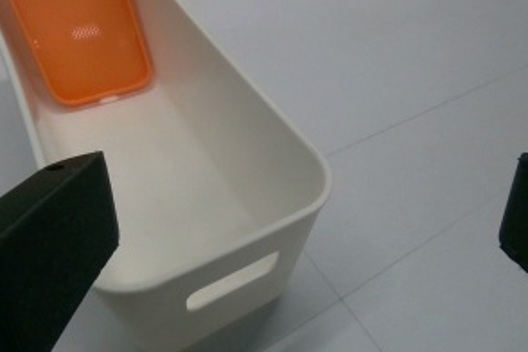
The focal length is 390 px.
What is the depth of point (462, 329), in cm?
22.1
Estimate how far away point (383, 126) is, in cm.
31.7
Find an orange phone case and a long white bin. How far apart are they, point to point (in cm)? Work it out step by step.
Orange phone case: pixel (78, 18), depth ≈ 27.3 cm
Long white bin: pixel (221, 176), depth ≈ 26.1 cm
Offset across the image ≈ 15.3 cm
Depth offset = 27.3 − 26.1 = 1.2 cm
Total distance = √(offset across the image² + depth offset²) = √(15.3² + 1.2²) = 15.3 cm
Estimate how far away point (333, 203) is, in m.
0.264
